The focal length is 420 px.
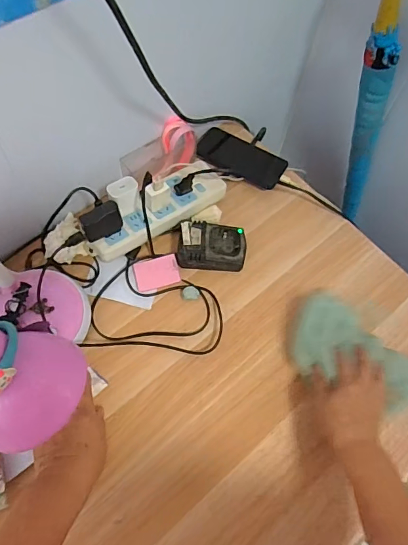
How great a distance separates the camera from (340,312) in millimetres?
593

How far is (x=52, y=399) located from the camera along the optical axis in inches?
14.62

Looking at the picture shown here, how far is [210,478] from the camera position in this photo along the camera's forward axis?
0.527m

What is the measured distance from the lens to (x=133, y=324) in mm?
605

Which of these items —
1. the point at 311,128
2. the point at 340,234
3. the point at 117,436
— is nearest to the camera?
the point at 117,436

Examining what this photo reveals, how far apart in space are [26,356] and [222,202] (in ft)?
1.422

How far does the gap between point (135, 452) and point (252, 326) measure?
0.231 meters

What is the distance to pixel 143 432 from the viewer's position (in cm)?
54.5

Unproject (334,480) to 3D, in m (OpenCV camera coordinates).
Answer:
(0.164, 0.263, 0.528)

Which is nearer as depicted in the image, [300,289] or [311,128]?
[300,289]

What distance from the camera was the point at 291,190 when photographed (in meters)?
0.713

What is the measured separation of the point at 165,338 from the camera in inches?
23.66

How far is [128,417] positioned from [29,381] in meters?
0.214

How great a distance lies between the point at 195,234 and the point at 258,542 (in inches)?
15.98

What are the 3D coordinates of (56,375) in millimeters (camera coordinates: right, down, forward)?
(-132, 92, 375)

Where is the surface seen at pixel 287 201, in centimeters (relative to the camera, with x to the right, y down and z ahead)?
(14.0, -11.9, 70.3)

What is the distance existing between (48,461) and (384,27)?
69.7cm

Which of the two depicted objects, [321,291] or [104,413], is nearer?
[104,413]

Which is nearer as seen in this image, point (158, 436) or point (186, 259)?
point (158, 436)

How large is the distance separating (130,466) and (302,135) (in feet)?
2.493

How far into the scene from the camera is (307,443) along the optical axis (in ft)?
1.795

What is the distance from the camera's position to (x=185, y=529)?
1.640 feet

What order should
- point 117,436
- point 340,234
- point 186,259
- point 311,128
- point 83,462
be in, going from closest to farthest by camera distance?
point 83,462 → point 117,436 → point 186,259 → point 340,234 → point 311,128
